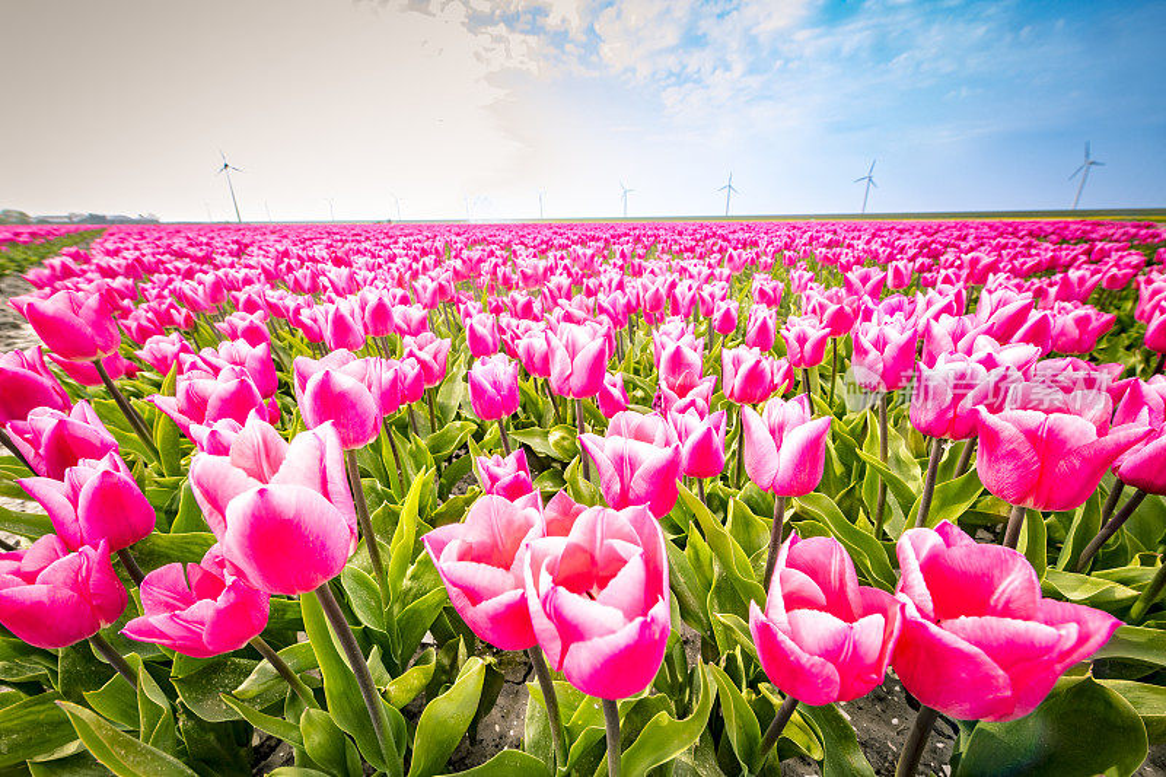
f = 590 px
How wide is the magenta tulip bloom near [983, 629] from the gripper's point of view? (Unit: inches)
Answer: 2.5 in.
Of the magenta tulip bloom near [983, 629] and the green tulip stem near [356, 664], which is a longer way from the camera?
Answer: The green tulip stem.
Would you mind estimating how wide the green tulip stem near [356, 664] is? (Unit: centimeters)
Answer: 0.8 cm.
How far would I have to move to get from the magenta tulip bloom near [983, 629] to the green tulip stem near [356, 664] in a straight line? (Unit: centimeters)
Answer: 25.2 cm.
